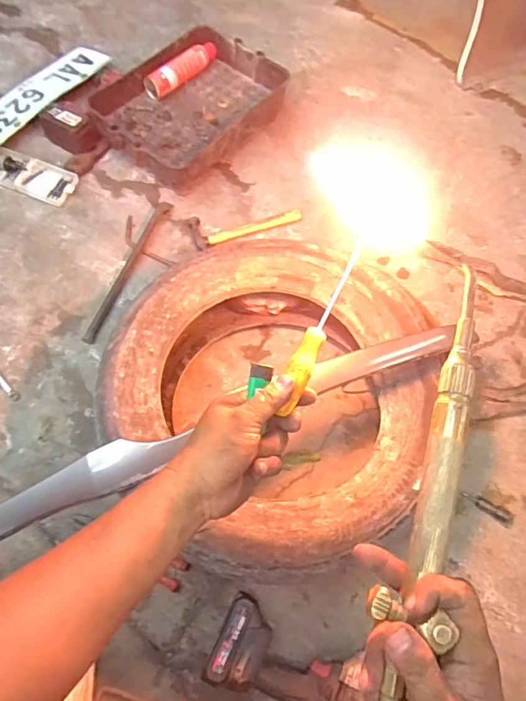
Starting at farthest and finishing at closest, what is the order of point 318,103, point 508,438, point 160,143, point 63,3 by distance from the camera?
point 63,3 → point 318,103 → point 160,143 → point 508,438

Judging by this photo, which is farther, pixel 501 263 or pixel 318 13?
pixel 318 13

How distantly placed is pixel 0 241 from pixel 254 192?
54.8cm

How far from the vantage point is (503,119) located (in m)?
1.219

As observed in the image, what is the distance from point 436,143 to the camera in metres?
1.196

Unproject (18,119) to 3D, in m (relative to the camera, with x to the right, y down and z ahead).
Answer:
(-0.568, -0.538, 1.135)

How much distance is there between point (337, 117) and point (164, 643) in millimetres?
1158

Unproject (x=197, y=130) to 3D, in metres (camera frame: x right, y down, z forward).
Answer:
(-0.147, -0.494, 1.098)

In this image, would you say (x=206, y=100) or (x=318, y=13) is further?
(x=318, y=13)

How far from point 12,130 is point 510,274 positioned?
1167 mm

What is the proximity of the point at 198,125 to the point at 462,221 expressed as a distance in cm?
63.4

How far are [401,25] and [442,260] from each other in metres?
0.817

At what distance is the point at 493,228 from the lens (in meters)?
1.074

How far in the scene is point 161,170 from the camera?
41.21 inches

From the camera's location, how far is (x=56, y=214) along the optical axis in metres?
1.063

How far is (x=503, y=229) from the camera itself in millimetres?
1071

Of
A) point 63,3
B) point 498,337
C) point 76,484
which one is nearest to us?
point 76,484

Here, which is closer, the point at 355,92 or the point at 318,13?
the point at 355,92

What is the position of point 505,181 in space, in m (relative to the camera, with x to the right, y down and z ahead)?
(0.561, -0.392, 1.130)

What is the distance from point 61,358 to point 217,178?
1.750ft

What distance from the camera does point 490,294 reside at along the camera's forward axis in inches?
39.75

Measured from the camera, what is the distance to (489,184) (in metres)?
1.128

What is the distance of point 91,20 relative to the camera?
1.372 metres
